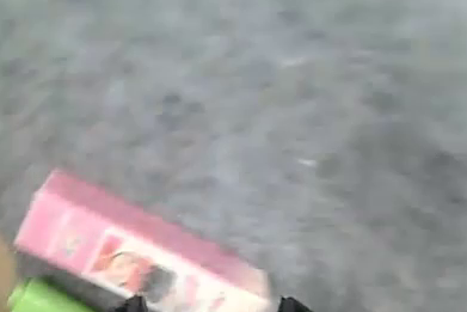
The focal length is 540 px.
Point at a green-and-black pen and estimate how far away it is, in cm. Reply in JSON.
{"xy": [57, 307], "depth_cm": 14.6}
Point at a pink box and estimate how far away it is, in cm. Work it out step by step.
Position in the image: (146, 260)
Opposite edges: (131, 294), (165, 221)
Size in pixels = √((165 - 131)² + (294 - 221)²) = 81 px
Physical size ≈ 2.0 cm
Distance from the camera = focal length · physical size / size in pixels = 540 · 2.0 / 81 = 13.3 cm
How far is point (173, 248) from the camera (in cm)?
12.7
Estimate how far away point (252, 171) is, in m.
0.130
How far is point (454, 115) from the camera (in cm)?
12.3
